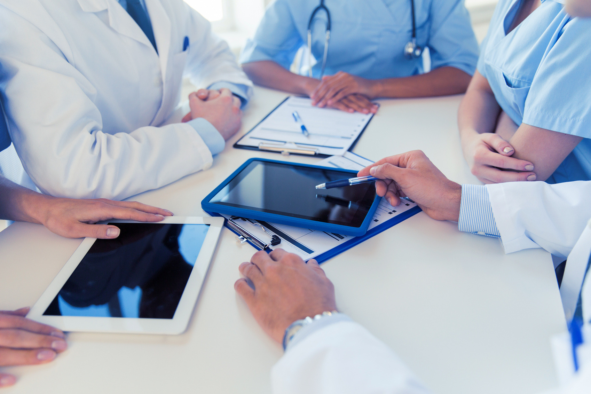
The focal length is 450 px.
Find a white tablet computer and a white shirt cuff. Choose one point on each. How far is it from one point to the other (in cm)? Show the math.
White tablet computer: pixel (133, 278), depth: about 55.7 cm
White shirt cuff: pixel (316, 327), depth: about 46.6 cm
Difference across the image: about 22.6 cm
Depth difference = 55.7 - 46.6 = 9.1 cm
Total distance = sqrt(difference across the image^2 + depth difference^2) = sqrt(22.6^2 + 9.1^2) = 24.4 cm
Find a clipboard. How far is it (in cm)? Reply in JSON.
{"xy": [315, 128], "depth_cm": 92.7}
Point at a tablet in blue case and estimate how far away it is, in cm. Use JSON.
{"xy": [295, 197], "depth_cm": 67.1}
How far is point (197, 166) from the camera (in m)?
0.780
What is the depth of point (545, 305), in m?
0.519
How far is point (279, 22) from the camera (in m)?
1.204
